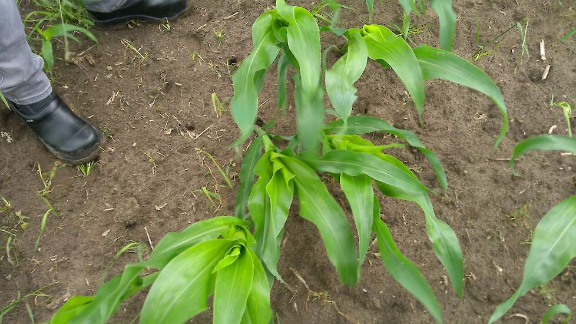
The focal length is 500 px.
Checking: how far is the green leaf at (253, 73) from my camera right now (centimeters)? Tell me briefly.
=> About 86.2cm from the camera.
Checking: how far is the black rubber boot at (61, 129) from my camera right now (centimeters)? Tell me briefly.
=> About 113.1cm from the camera.
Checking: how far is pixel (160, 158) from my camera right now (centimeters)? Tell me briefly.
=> About 115.4cm from the camera.
